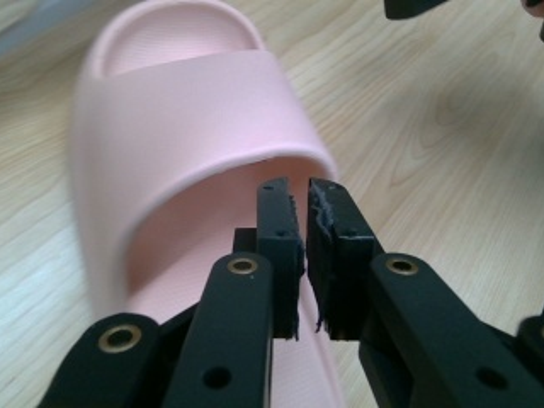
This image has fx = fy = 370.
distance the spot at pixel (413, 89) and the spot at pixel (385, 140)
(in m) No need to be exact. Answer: 0.06
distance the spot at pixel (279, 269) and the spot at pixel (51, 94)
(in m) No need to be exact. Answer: 0.17
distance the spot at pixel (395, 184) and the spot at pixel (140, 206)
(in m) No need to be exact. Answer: 0.17
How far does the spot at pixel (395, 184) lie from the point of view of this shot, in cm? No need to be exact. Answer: 24
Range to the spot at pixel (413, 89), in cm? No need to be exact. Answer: 28
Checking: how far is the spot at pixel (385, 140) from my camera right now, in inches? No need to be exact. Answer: 10
